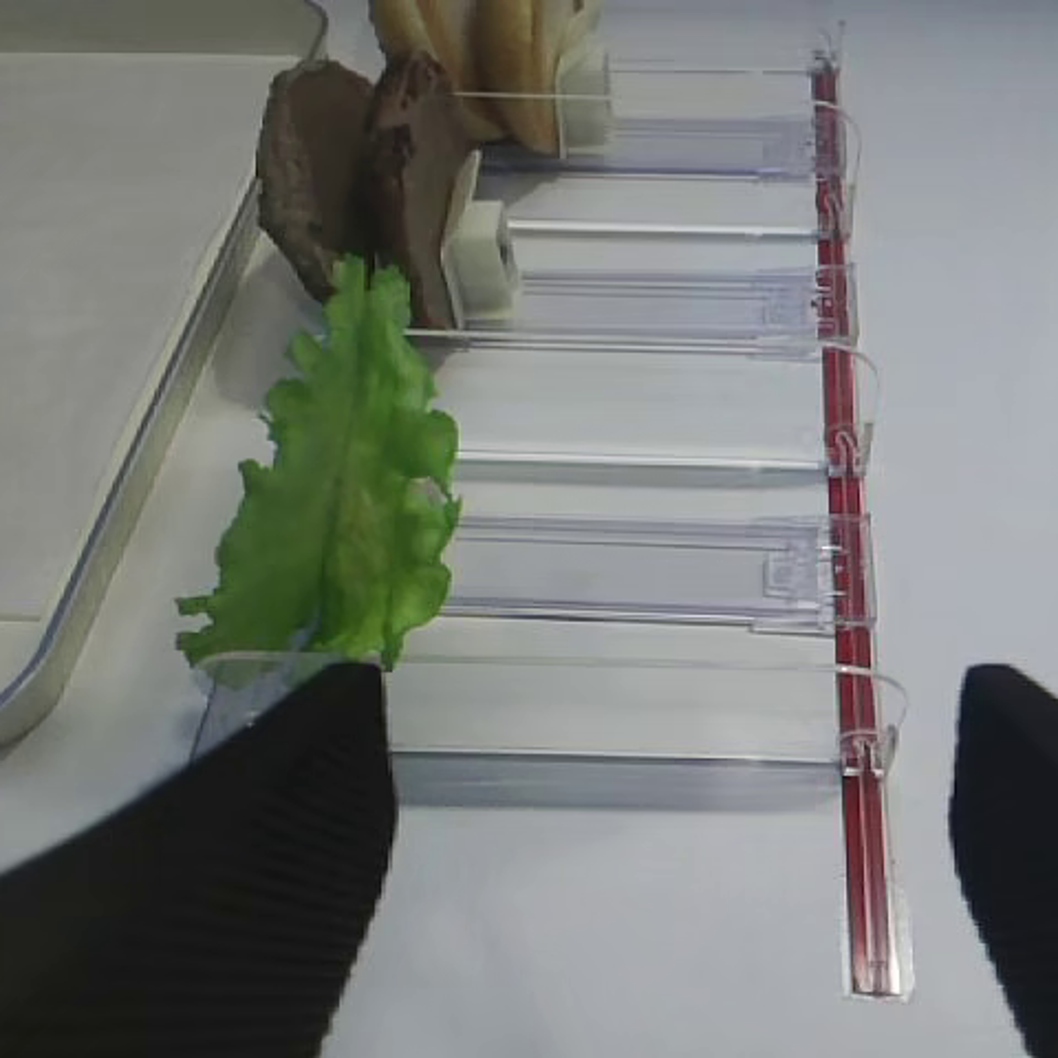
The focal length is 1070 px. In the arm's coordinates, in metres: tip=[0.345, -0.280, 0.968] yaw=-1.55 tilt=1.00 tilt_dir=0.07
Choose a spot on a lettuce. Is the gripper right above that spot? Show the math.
Lettuce: pixel (329, 552)
Where the gripper would land: (727, 1009)
Error right in the image ≈ -0.101 m
Error up in the image ≈ 0.102 m
Image right, in the arm's axes = (cos(yaw), sin(yaw)) = (cos(-1.55), sin(-1.55)) = (0.021, -1.000)
Image up, in the arm's axes = (-sin(yaw), cos(yaw)) = (1.000, 0.021)
Move = error right × image right + error up × image up = -0.101 × (0.021, -1.000) + 0.102 × (1.000, 0.021) = (0.100, 0.103) m
New position = tip + move = (0.345, -0.280) + (0.100, 0.103) = (0.445, -0.177) m
Length of the move = √(0.100² + 0.103²) = 0.144 m
Lined up (within 0.02 m)? 0.144 ≥ 0.02, so no
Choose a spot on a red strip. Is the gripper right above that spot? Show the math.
Red strip: pixel (862, 792)
Where the gripper would land: (727, 1009)
Error right in the image ≈ 0.038 m
Error up in the image ≈ 0.054 m
Image right, in the arm's axes = (cos(yaw), sin(yaw)) = (cos(-1.55), sin(-1.55)) = (0.021, -1.000)
Image up, in the arm's axes = (-sin(yaw), cos(yaw)) = (1.000, 0.021)
Move = error right × image right + error up × image up = 0.038 × (0.021, -1.000) + 0.054 × (1.000, 0.021) = (0.055, -0.037) m
New position = tip + move = (0.345, -0.280) + (0.055, -0.037) = (0.400, -0.317) m
Length of the move = √(0.055² + (-0.037)²) = 0.066 m
Lined up (within 0.02 m)? 0.066 ≥ 0.02, so no
